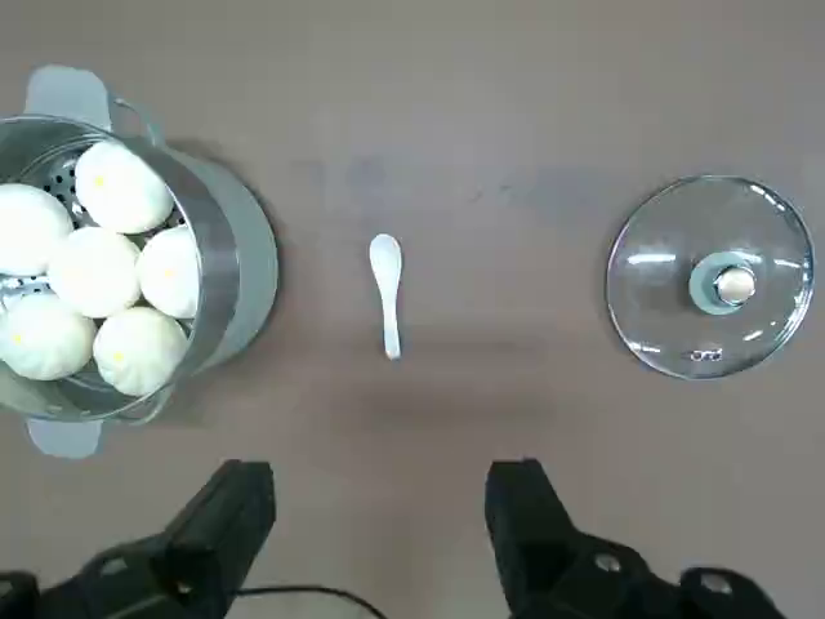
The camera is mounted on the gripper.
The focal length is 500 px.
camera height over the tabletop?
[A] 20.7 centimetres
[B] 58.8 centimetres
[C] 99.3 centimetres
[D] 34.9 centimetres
B
